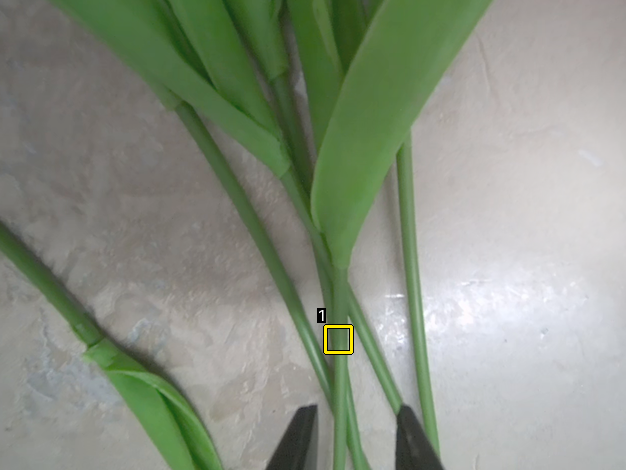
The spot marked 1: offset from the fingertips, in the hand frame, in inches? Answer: left 0.2in, up 0.1in, forward 1.2in
